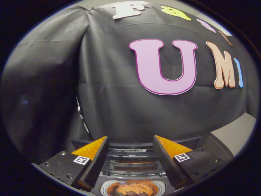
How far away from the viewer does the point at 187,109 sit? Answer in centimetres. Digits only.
36.0
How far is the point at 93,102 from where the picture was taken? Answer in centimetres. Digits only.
34.9
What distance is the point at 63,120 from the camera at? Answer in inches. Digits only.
10.3
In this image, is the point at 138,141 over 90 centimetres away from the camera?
no
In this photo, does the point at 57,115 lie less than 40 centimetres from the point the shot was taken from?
yes
